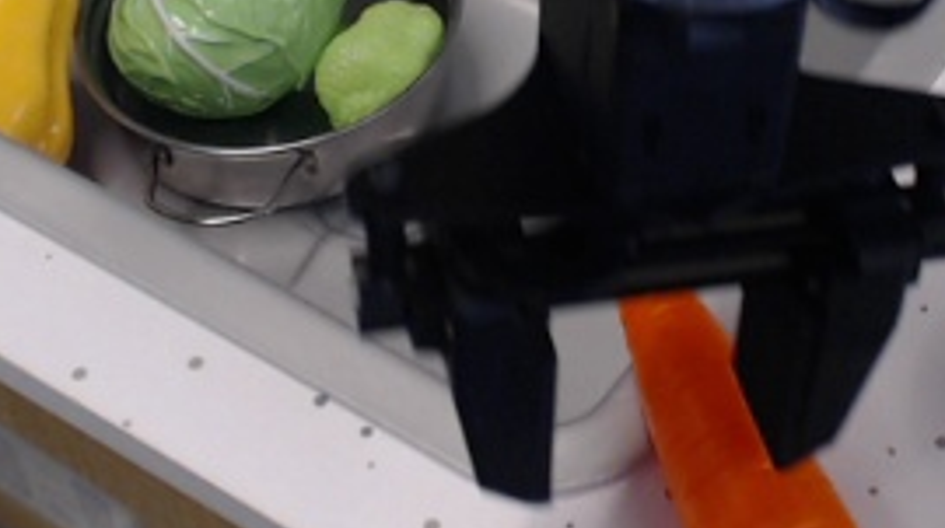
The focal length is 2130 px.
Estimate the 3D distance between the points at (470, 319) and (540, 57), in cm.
4.7
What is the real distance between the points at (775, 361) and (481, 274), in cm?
6.7
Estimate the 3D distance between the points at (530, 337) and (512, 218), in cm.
2.1
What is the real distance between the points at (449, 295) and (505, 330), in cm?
1.0
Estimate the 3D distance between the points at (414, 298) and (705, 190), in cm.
4.8
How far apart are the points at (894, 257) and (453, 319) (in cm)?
7.1
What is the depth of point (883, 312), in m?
0.345
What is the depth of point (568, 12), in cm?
32.8
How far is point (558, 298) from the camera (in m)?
0.337
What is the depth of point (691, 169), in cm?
31.8
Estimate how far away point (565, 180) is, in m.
0.322
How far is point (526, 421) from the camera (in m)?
0.339
